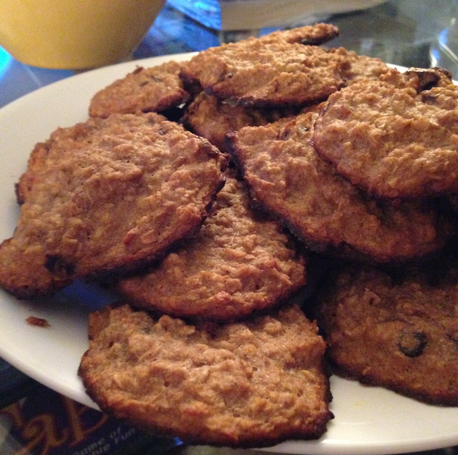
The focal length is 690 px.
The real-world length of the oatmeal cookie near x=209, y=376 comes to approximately 7.5 centimeters.
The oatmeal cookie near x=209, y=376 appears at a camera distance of 20.6 centimeters.
